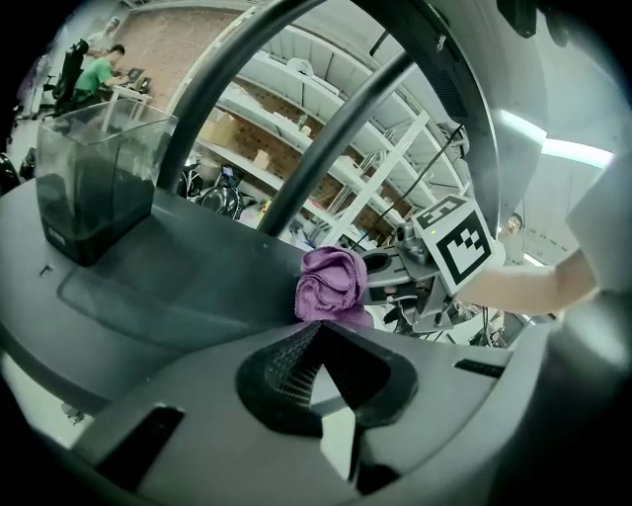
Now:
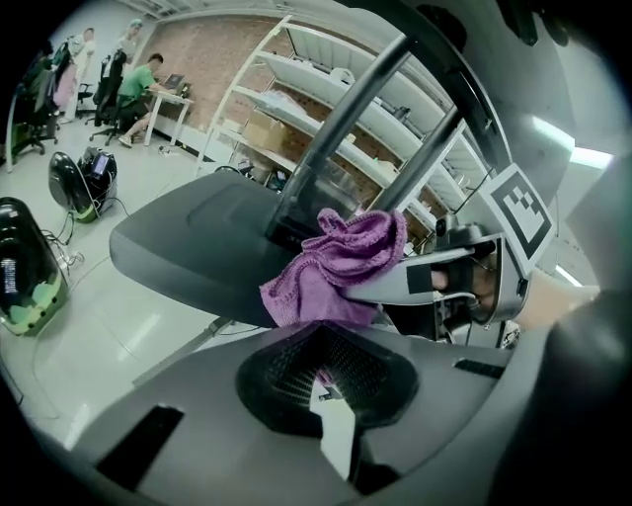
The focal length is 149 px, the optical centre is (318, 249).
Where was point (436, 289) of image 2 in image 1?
moved
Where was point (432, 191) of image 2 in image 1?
[395, 187]
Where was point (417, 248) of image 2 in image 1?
[381, 245]
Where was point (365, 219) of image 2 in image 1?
moved
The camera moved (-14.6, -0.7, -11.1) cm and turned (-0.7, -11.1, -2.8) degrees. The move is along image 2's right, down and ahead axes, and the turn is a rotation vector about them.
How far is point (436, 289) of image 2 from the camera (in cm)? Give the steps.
Same point in image 1: it moved, so can't triangulate
Depth by eye ~ 9.0 cm
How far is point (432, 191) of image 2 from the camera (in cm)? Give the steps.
Same point in image 1: (395, 187)
Lens distortion: too large to triangulate
Depth by eye ~ 169.0 cm
